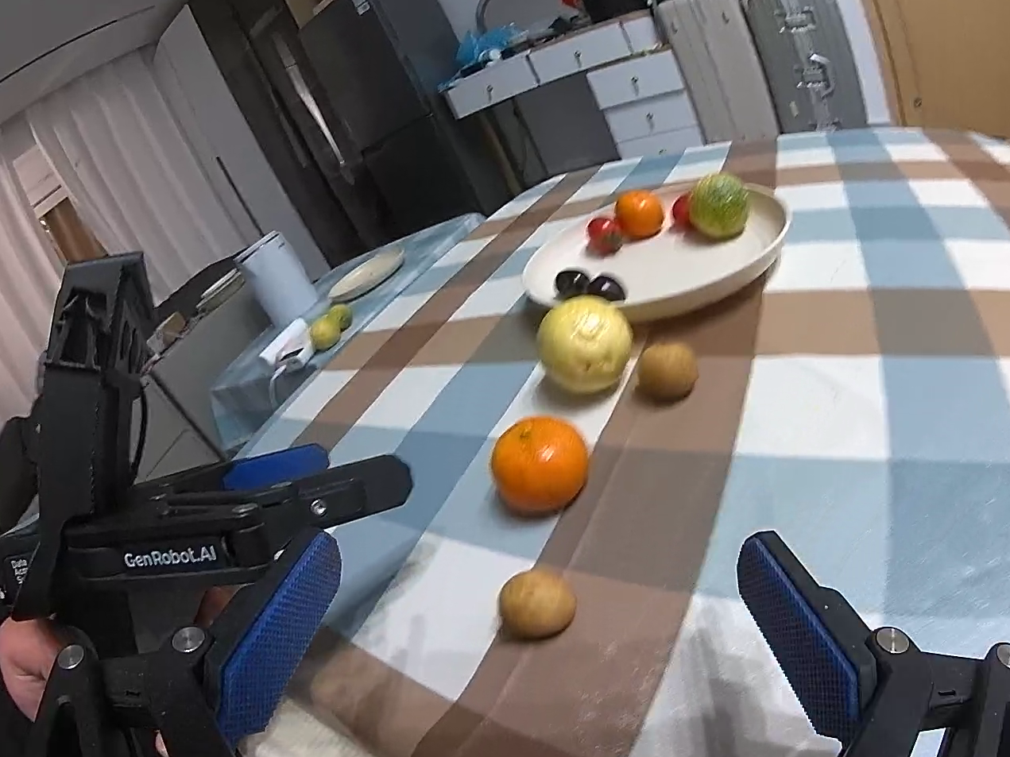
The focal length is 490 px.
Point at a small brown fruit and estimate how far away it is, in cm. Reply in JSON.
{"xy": [535, 603], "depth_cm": 15.1}
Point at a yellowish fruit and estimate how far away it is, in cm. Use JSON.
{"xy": [583, 337], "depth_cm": 23.1}
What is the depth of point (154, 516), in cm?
11.3
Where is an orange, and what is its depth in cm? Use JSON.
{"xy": [539, 463], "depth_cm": 19.1}
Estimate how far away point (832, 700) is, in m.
0.061
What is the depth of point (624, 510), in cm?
19.3
